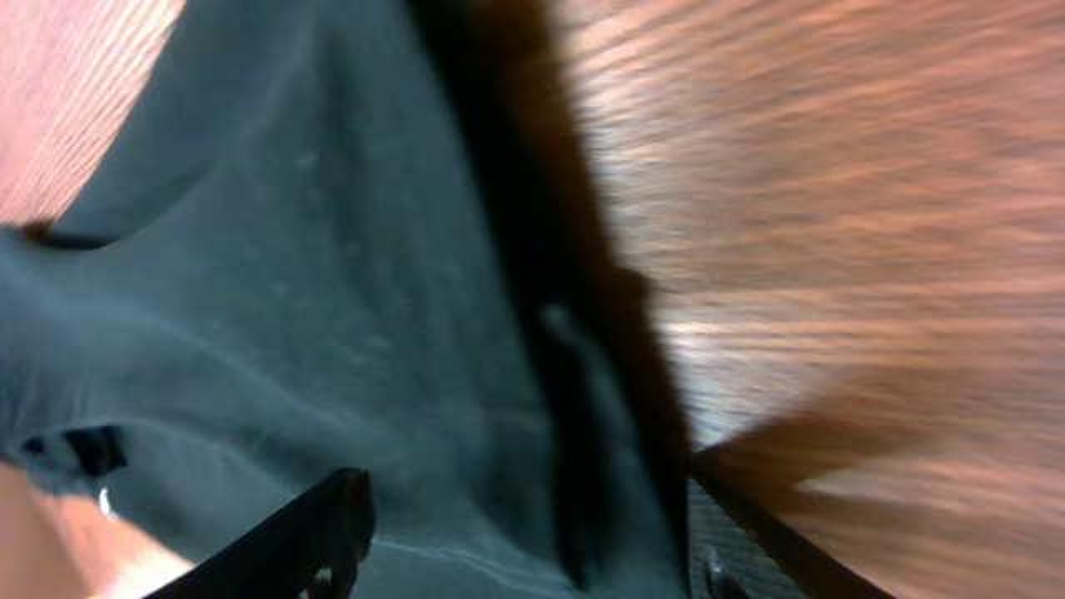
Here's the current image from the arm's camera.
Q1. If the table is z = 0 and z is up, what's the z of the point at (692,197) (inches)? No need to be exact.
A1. 0 in

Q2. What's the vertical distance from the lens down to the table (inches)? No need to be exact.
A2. 3 in

